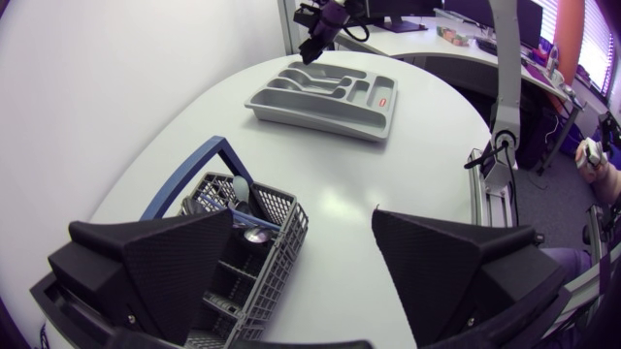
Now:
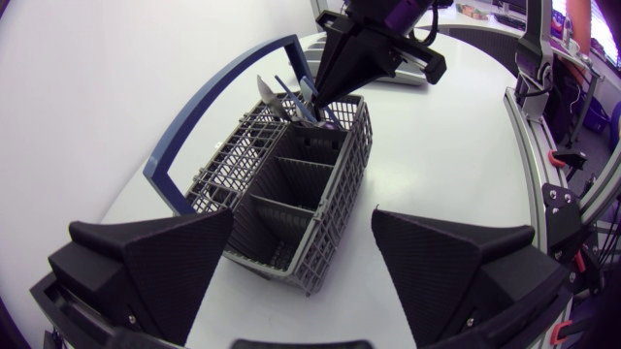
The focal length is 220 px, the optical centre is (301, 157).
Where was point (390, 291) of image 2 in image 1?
out of view
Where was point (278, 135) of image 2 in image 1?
hidden
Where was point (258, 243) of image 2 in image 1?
[203, 317]
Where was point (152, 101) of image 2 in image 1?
[113, 133]
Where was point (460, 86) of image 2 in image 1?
[422, 143]
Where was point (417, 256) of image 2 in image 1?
on the gripper
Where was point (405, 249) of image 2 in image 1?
on the gripper
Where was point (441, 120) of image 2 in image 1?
[392, 190]
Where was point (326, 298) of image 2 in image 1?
out of view
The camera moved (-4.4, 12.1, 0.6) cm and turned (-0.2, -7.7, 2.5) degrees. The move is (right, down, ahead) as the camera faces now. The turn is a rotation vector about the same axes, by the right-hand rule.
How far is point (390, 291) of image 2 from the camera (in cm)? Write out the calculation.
In image 1: out of view, so can't triangulate
Estimated depth ≈ 20.1 cm
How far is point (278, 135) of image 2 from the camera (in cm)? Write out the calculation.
In image 1: hidden, so can't triangulate
Estimated depth ≈ 23.7 cm
